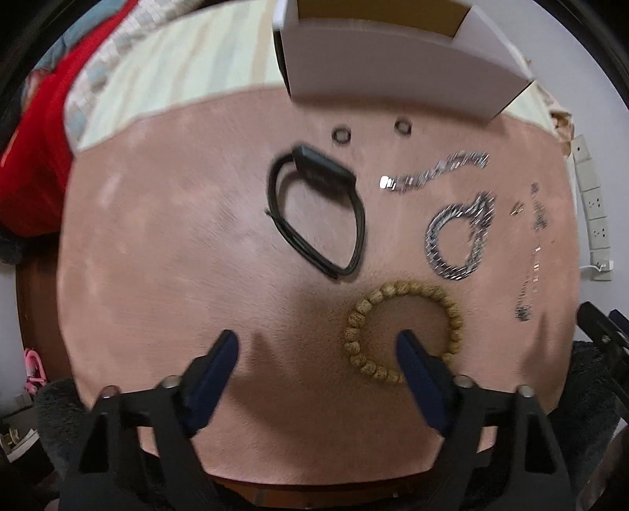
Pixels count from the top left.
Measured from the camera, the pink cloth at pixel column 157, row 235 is 14 cm away.
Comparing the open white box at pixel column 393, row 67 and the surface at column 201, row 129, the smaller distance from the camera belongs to the open white box at pixel column 393, row 67.
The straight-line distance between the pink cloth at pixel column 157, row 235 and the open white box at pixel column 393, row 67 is 19 cm.
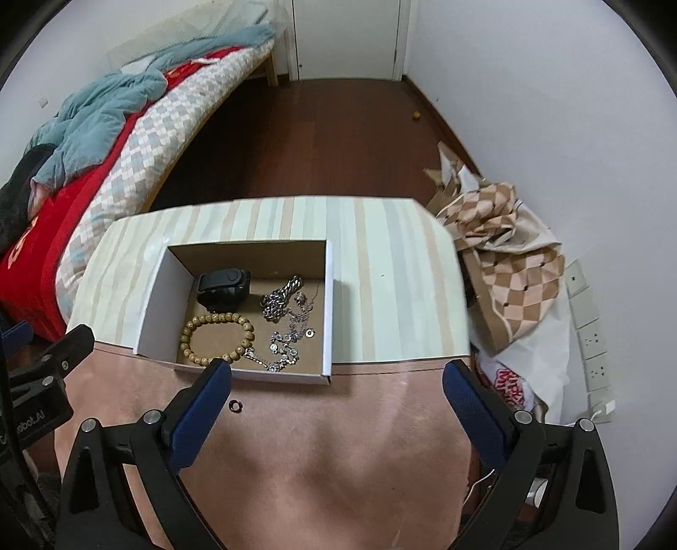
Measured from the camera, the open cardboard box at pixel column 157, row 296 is 21 cm away.
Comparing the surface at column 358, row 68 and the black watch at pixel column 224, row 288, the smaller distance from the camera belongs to the black watch at pixel column 224, row 288.
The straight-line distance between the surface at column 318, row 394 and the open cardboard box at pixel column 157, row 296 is 18 cm.
